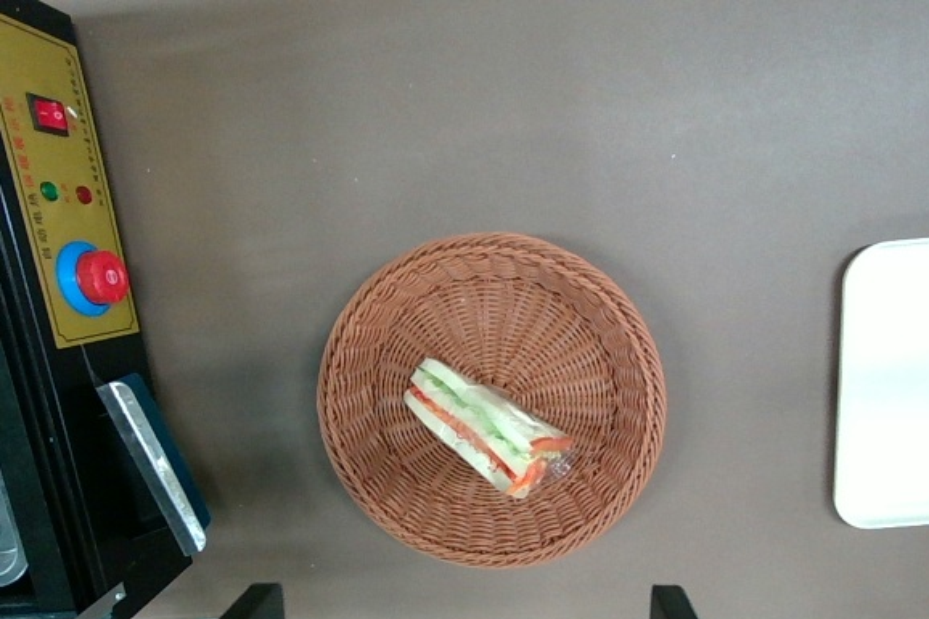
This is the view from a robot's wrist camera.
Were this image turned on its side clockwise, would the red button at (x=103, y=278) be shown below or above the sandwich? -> Above
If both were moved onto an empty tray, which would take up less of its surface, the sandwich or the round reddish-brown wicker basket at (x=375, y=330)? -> The sandwich
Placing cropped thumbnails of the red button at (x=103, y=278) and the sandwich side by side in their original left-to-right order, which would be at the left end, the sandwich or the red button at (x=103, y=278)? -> The red button
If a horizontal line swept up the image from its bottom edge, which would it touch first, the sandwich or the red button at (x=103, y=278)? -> The sandwich
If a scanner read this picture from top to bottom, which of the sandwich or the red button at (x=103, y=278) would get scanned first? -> The red button
